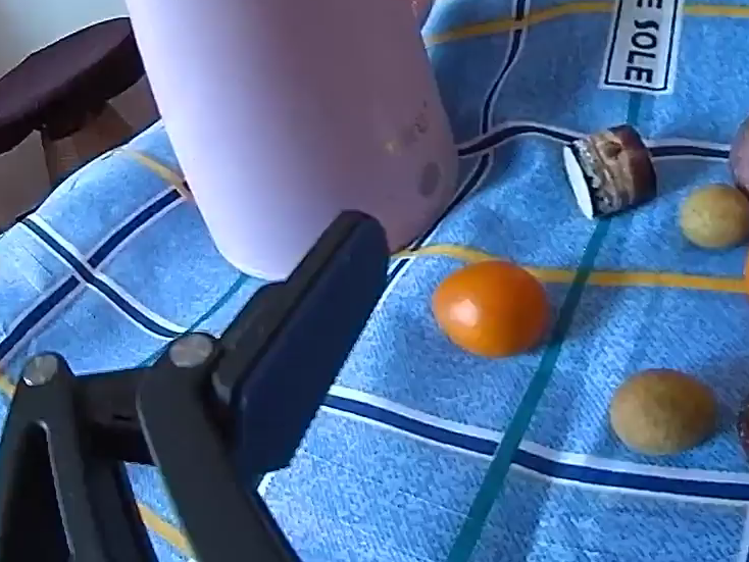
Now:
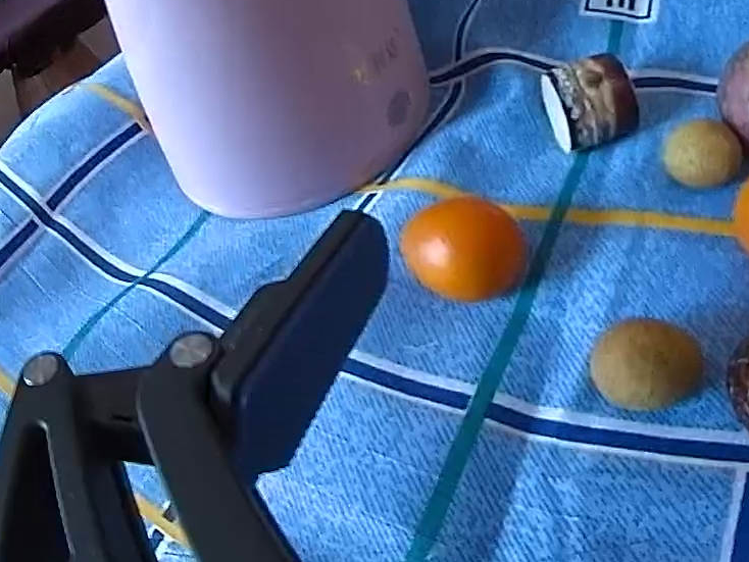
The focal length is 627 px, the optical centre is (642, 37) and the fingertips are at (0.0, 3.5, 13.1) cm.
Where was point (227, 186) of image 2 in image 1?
[263, 247]
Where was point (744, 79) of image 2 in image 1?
out of view
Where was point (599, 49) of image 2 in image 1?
[619, 121]
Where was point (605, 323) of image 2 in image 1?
[625, 376]
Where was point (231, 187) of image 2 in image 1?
[267, 248]
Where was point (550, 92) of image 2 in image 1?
[572, 162]
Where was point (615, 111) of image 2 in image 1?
[634, 179]
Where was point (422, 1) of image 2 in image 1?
[450, 77]
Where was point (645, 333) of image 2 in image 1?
[660, 383]
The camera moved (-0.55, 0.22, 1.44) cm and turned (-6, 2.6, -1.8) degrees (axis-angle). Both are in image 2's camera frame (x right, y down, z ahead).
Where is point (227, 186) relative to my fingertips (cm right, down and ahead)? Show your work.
In image 1: (263, 247)
Lens distortion: too large to triangulate
Depth ≈ 20.3 cm
Right of the camera ≈ -16.4 cm
Down from the camera ≈ 5.9 cm
Offset = (right, down, depth) - fingertips = (-16.4, 5.9, 20.3) - (0.0, 3.5, 13.1) = (-16.4, 2.4, 7.2) cm
Is that point where the fingertips would close? no
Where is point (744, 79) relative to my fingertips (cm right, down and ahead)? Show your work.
In image 1: out of view, so can't triangulate
Depth ≈ 21.7 cm
Right of the camera = (x - centre x) · depth / focal length = (744 - 642) · 21.7 / 627 = 3.5 cm
Down from the camera = (y - centre y) · depth / focal length = (79 - 37) · 21.7 / 627 = 1.5 cm
Offset = (right, down, depth) - fingertips = (3.5, 1.5, 21.7) - (0.0, 3.5, 13.1) = (3.5, -2.0, 8.6) cm
Is that point where the fingertips would close? no
